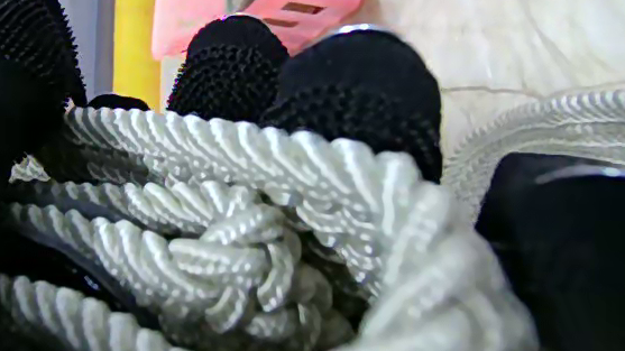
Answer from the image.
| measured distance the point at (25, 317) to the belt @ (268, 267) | 1.1 inches. |
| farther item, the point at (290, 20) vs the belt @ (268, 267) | The point at (290, 20). |
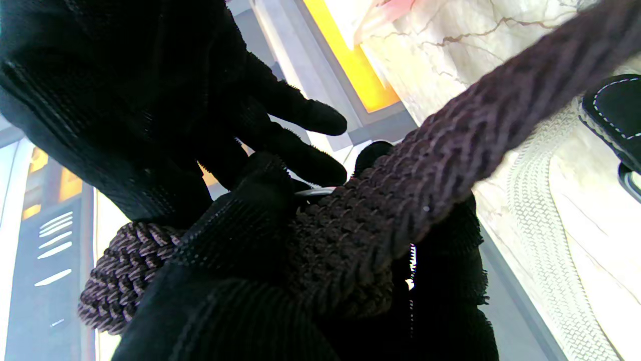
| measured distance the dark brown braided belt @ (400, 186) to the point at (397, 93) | 19.1 inches. |
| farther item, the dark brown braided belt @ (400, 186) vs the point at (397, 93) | The point at (397, 93). |
